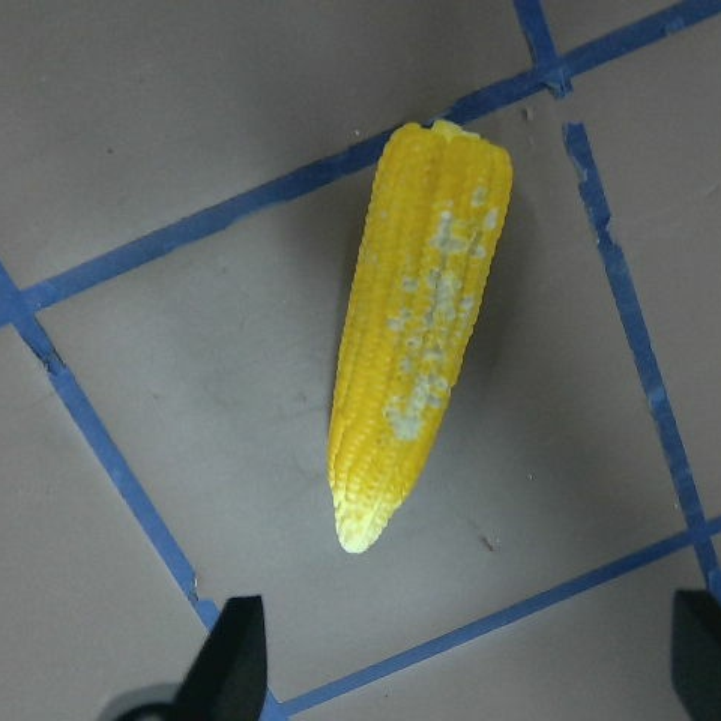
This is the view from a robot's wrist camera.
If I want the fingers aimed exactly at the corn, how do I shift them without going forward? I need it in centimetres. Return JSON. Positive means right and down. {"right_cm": -1.2, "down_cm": -5.2}
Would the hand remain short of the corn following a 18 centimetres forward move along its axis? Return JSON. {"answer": false}
